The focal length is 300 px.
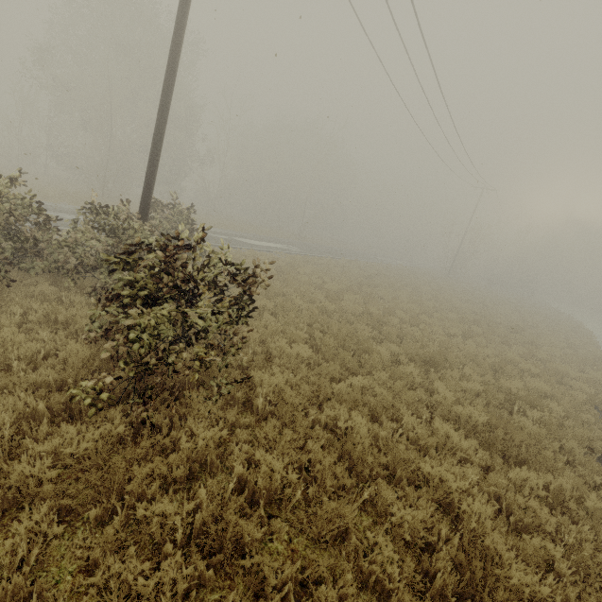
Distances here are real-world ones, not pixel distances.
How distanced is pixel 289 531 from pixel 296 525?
16 centimetres

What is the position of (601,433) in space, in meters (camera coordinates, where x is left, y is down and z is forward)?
(-8.18, 3.60, 8.23)

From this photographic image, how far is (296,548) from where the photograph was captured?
356cm

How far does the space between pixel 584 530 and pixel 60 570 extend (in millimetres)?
6791

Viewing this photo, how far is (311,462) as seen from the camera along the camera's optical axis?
469 cm

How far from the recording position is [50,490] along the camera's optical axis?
10.3 feet

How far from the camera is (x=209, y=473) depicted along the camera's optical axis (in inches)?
165

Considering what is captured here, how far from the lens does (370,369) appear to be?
8.14 m

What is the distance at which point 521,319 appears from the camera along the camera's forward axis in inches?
867

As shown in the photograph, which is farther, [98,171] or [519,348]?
[98,171]

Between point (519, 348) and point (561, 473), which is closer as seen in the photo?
point (561, 473)

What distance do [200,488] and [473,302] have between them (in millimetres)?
25152

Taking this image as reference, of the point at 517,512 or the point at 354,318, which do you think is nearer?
the point at 517,512

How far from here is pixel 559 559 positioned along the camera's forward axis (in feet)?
13.3

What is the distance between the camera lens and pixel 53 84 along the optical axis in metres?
24.2

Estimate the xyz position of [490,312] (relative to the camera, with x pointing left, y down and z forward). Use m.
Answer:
(-13.85, 0.83, 22.04)

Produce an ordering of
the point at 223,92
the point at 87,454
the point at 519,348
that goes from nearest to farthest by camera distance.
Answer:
the point at 87,454
the point at 519,348
the point at 223,92

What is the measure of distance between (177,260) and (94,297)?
4029mm

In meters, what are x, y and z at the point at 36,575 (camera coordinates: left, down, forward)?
(2.42, 2.51, 2.76)

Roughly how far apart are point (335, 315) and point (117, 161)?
24571mm

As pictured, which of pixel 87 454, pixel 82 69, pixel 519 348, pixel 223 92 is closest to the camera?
pixel 87 454

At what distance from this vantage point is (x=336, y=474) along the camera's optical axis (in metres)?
4.13
